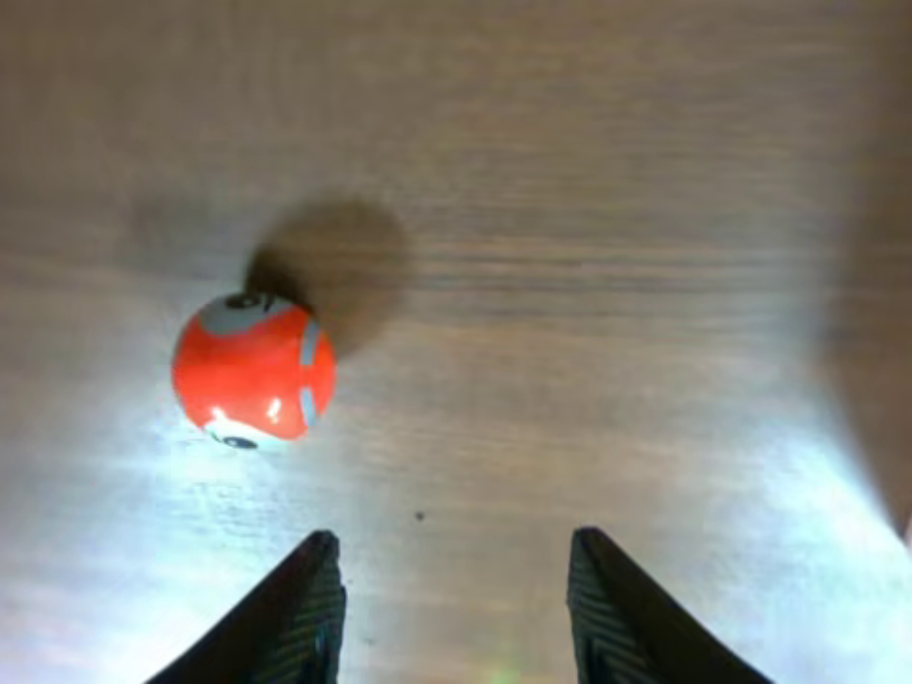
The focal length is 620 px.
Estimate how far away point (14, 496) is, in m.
0.339
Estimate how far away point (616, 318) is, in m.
0.243
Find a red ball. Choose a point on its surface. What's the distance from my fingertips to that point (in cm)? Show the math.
Where the fingertips would meet: pixel (455, 561), depth ≈ 9.5 cm
Red ball: pixel (255, 361), depth ≈ 21.6 cm
Forward = object depth - fingertip depth = 21.6 - 9.5 = 12.1 cm
Right of the fingertips ≈ -7.1 cm
Down from the fingertips ≈ -2.7 cm
Straight-line distance = sqrt(forward^2 + right^2 + down^2) = sqrt(12.1^2 + (-7.1)^2 + (-2.7)^2) = 14.3 cm
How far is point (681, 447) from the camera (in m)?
0.266
